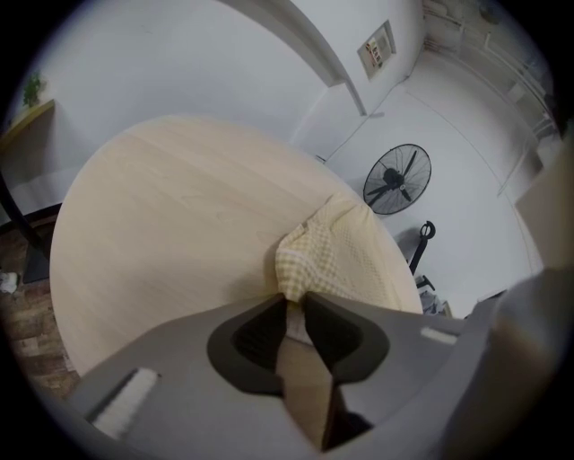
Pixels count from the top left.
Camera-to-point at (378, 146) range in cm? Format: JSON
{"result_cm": 125}

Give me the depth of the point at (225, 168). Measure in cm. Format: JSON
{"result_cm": 19}

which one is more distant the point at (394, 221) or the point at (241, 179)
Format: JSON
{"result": "point at (394, 221)"}

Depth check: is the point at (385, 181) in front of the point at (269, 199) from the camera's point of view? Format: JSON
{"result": false}

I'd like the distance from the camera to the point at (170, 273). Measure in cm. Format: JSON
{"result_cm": 8}

